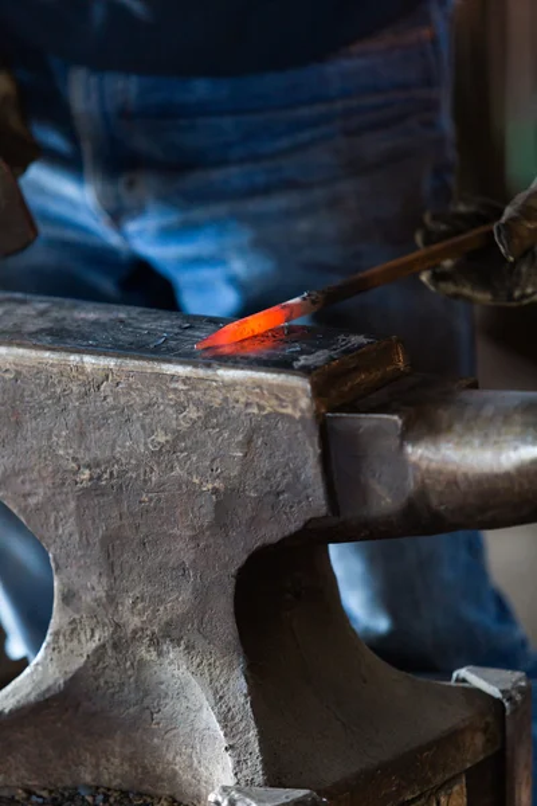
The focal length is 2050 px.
Tell me if the metal tool at 349,286 would slide into a 3 cm opening without touching the sides. Answer yes or no.
Yes
